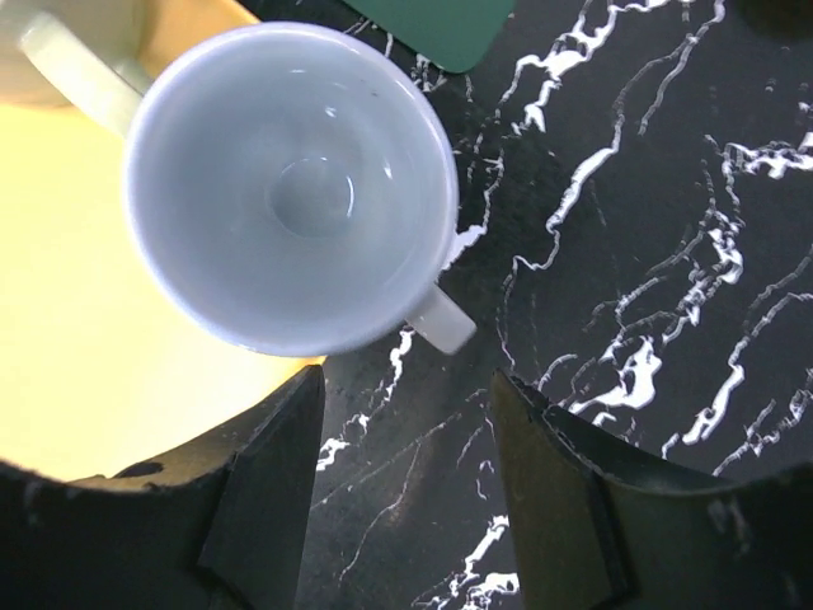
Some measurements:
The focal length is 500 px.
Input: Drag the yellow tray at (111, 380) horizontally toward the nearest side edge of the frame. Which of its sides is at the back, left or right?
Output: right
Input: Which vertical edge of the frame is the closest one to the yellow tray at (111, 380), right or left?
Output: left
